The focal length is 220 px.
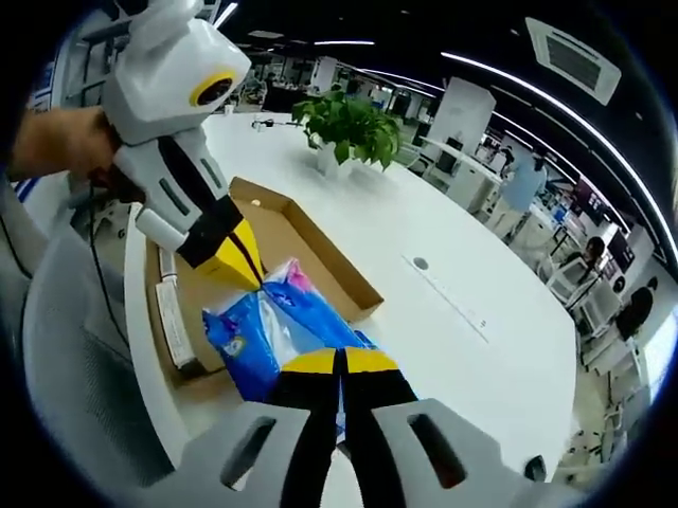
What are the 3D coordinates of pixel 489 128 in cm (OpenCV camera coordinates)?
(408.4, -331.7, 441.1)

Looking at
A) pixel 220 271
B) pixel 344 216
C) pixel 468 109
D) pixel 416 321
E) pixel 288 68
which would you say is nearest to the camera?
pixel 220 271

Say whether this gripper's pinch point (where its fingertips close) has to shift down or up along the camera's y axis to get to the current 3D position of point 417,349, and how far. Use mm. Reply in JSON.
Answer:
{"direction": "down", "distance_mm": 114}

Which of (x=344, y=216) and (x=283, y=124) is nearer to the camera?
(x=344, y=216)

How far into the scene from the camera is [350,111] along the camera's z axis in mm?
538

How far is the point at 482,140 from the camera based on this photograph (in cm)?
430.8

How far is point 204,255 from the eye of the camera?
117mm

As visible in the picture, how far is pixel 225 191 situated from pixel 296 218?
0.319m

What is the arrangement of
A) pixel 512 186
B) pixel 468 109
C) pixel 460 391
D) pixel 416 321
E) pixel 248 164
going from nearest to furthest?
pixel 460 391, pixel 416 321, pixel 248 164, pixel 512 186, pixel 468 109

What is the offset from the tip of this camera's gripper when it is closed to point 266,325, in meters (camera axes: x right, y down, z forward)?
(-0.060, -0.006, 0.007)

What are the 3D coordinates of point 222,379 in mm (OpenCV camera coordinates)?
(-122, 135, 180)

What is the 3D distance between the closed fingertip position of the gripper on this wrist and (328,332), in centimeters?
2.1

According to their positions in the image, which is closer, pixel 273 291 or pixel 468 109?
pixel 273 291

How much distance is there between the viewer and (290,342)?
0.129m

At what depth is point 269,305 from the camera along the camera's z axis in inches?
5.65

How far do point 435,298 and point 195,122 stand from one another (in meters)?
0.483

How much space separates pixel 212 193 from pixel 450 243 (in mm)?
653

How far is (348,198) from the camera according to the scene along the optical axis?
2.153ft

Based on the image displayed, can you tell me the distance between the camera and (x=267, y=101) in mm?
2523

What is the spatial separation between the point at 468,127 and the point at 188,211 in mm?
5933

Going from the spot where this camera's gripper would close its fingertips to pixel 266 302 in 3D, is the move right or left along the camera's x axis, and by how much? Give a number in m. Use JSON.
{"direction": "left", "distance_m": 0.062}

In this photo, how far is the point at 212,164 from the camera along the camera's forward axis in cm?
13.5

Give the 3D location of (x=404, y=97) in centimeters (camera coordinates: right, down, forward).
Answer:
(177.1, -422.9, 497.6)

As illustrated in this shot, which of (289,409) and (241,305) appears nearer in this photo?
(289,409)

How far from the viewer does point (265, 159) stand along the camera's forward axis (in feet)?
2.414

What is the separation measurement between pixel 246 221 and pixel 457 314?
17.35 inches

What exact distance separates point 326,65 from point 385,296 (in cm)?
697.7
